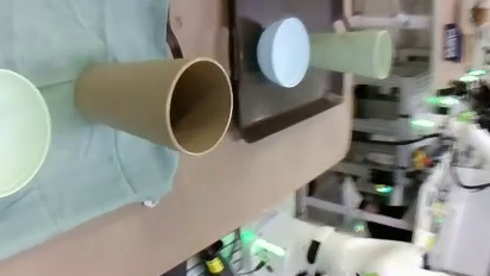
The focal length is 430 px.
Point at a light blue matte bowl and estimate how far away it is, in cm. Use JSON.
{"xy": [284, 41], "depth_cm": 68.3}
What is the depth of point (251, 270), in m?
1.034
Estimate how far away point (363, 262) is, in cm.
89.2
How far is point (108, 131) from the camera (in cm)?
49.7
